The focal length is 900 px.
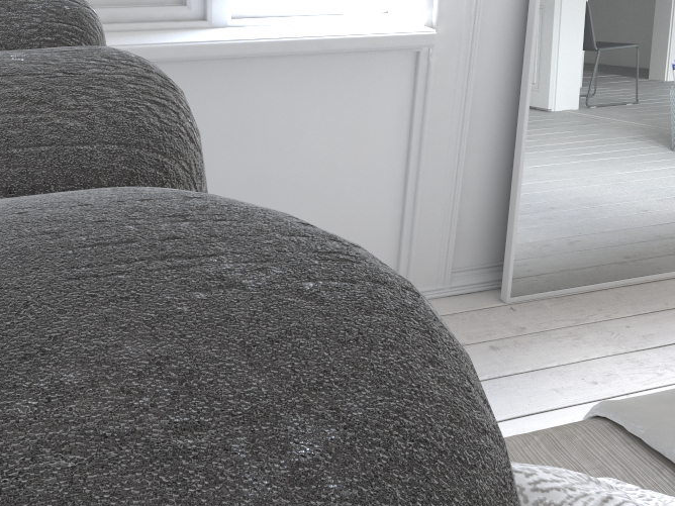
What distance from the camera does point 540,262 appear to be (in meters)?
2.77

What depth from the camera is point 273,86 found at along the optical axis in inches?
91.1

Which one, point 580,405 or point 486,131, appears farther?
point 486,131

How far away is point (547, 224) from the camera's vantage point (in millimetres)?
2733

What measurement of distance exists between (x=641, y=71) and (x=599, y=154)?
0.86 ft

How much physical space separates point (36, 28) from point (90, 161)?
7.2 inches

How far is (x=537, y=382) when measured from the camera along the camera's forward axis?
7.74 ft

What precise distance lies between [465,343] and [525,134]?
62cm

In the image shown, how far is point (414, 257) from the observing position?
106 inches

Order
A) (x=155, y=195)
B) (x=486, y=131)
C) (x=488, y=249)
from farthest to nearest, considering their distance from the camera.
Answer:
(x=488, y=249) → (x=486, y=131) → (x=155, y=195)

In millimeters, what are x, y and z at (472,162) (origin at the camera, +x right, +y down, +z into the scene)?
(394, -267, 2671)

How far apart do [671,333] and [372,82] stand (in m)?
1.13

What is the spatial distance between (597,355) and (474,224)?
54cm

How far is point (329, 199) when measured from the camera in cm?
252

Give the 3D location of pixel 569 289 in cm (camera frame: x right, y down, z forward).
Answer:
(72, 11, 285)

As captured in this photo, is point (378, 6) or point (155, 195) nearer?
point (155, 195)

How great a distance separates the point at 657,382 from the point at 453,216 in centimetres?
72

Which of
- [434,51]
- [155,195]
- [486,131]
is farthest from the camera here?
[486,131]

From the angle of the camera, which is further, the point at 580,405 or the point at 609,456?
the point at 580,405

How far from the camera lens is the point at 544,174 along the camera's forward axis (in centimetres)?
267

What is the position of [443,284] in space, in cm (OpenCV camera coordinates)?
(32, 10, 278)

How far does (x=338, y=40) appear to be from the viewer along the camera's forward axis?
2.24m

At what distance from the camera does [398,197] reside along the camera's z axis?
8.57ft
